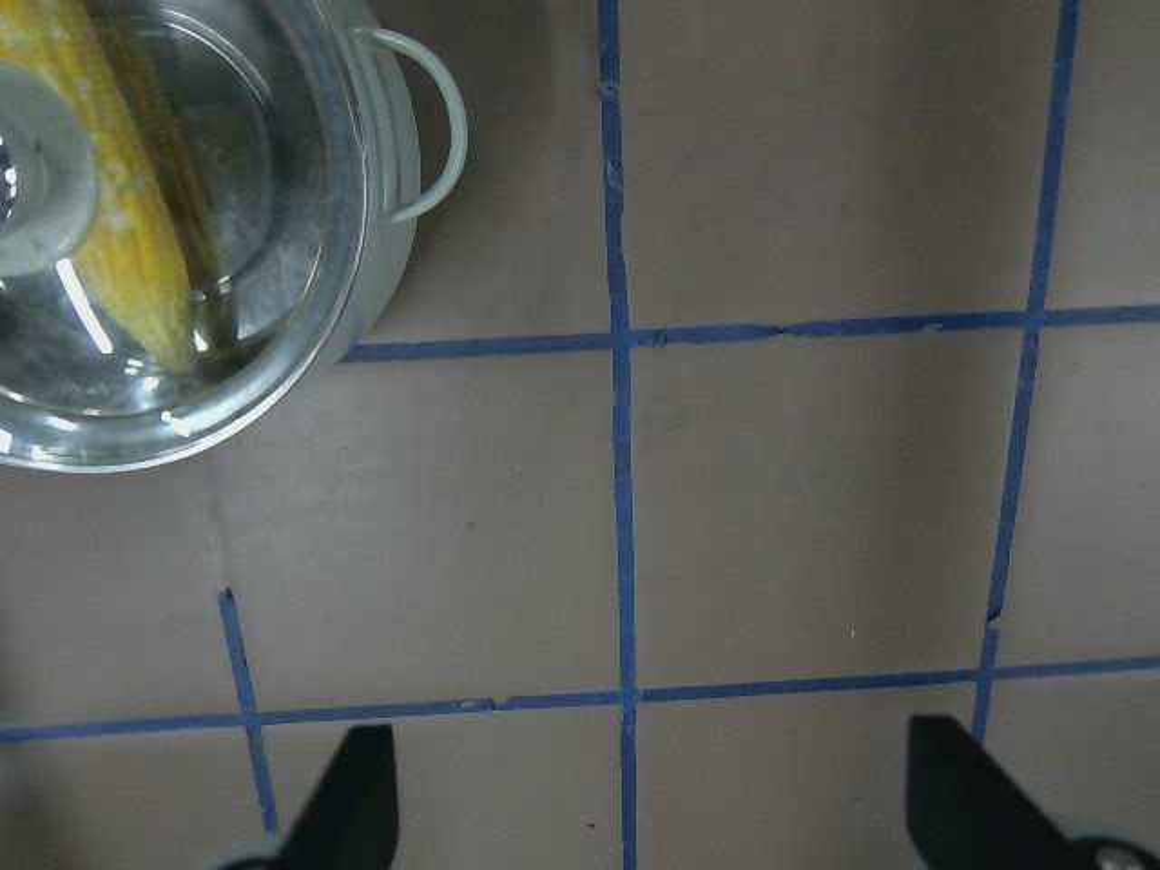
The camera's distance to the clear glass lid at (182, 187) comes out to 39.3cm.
